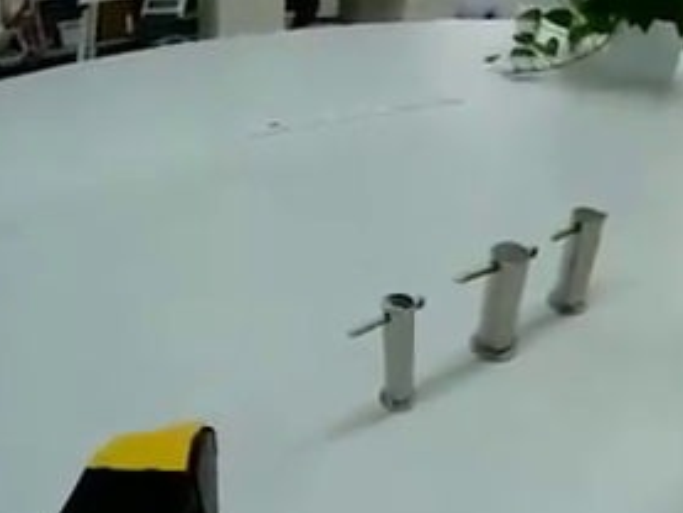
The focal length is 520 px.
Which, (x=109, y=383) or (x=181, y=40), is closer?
(x=109, y=383)

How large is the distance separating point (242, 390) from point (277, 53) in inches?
31.59

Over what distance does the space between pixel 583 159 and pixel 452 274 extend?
0.882 ft

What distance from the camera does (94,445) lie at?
0.761 feet

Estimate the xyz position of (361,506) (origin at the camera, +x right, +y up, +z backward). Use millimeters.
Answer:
(3, -108, -207)

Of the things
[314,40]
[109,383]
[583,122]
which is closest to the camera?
[109,383]

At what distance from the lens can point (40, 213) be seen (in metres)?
0.427

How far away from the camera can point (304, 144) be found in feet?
1.765

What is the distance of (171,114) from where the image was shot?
63.3 cm

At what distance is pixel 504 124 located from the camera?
23.13 inches

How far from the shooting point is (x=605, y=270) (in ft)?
1.104

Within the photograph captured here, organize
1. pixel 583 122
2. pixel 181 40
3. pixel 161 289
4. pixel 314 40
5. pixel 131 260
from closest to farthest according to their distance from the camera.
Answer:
1. pixel 161 289
2. pixel 131 260
3. pixel 583 122
4. pixel 314 40
5. pixel 181 40

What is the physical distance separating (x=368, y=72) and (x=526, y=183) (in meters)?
0.421

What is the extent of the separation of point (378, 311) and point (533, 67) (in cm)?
68.0

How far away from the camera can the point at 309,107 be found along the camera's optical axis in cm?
64.4

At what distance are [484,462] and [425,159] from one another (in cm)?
34.0

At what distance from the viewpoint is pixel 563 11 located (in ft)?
2.509

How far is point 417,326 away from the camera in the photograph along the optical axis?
30.3 cm

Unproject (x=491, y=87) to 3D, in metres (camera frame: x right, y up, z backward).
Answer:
(0.219, 0.252, -0.723)

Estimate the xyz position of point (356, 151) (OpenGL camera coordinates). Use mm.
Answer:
(14, 105, -519)

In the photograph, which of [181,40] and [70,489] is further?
[181,40]

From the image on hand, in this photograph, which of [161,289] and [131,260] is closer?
[161,289]

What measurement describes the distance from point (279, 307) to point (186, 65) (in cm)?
70.0
